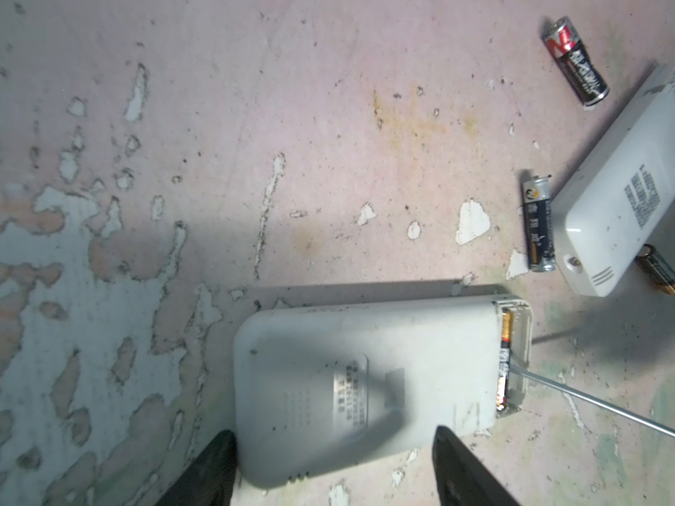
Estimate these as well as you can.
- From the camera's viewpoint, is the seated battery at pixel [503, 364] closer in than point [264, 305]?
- No.
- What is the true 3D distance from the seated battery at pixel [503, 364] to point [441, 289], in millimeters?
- Best guess: 41 mm.
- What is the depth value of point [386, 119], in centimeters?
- Approximately 11.9 cm.
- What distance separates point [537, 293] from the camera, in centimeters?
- Estimated at 15.0 cm.
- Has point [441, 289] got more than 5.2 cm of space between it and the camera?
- Yes.
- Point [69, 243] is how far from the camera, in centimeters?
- 8.2 cm, roughly.
